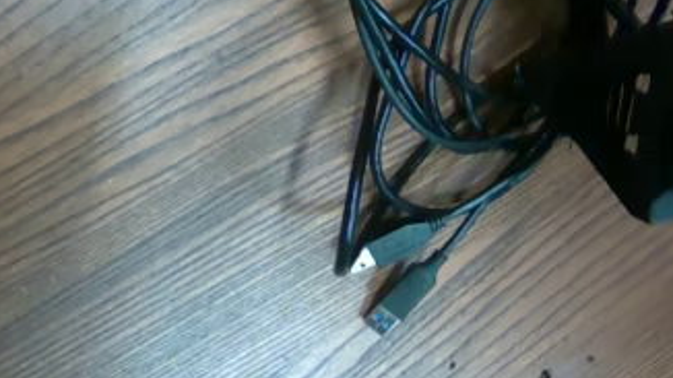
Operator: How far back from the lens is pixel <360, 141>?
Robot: 12.1 inches
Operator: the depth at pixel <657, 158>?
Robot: 9.1 inches
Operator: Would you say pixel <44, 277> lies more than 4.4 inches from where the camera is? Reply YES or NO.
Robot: YES
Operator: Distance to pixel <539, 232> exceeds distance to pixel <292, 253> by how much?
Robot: 2.0 inches
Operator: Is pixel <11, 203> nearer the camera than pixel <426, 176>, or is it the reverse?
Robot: pixel <11, 203>
